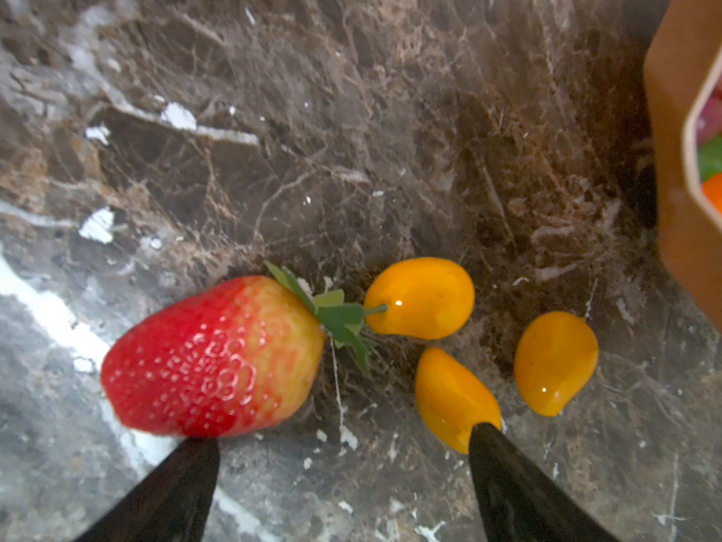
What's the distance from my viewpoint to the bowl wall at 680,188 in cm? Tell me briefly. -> Around 9.3 centimeters.
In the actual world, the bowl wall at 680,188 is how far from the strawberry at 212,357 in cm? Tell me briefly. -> ~13.7 centimeters
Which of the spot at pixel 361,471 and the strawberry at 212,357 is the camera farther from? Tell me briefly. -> That's the spot at pixel 361,471.
